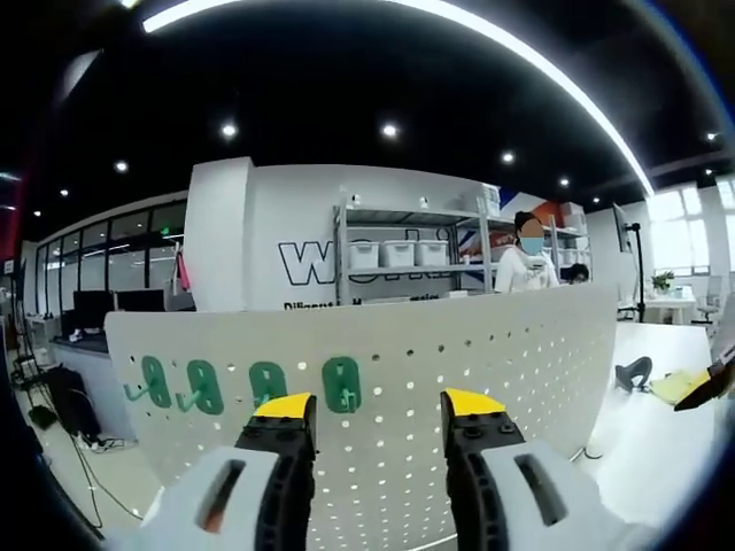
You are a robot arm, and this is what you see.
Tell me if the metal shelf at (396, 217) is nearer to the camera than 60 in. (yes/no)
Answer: no
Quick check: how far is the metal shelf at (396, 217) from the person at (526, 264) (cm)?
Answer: ~140.6 cm
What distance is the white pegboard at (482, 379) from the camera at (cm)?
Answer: ~18.8 cm
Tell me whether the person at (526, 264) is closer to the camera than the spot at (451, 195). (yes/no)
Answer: yes
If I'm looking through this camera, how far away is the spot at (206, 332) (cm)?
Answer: ~13.5 cm
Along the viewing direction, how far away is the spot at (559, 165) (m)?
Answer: ~2.789 m
